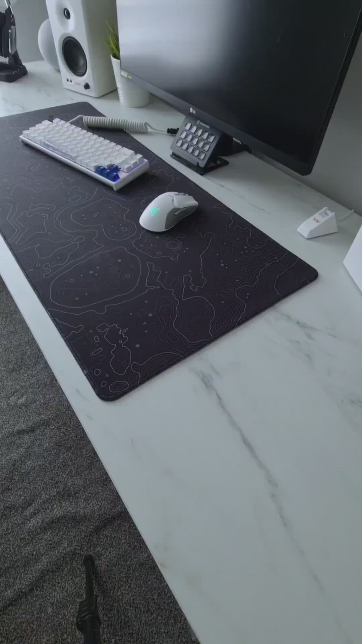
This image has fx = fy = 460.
Q: For a two-finger grasp, how wide is the coiled white cable @ (116, 124) (centimeters)? Leave out the unit.
A: 2.0
Q: How long is the white plant pot at its longest point (centimeters)? Leave out the unit.
A: 14.6
Q: Which of the speaker driver cone and the white object on desk edge @ (319, 224) is the physically bigger object?
A: speaker driver cone
